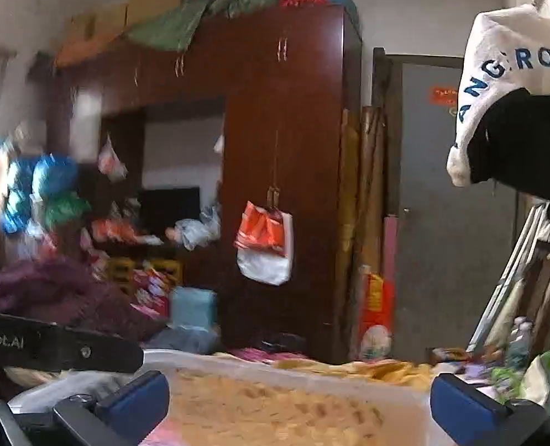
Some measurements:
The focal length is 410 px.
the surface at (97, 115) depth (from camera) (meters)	3.1
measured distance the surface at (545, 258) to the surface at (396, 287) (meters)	1.3
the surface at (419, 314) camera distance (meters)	2.5
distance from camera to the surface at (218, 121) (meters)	3.2
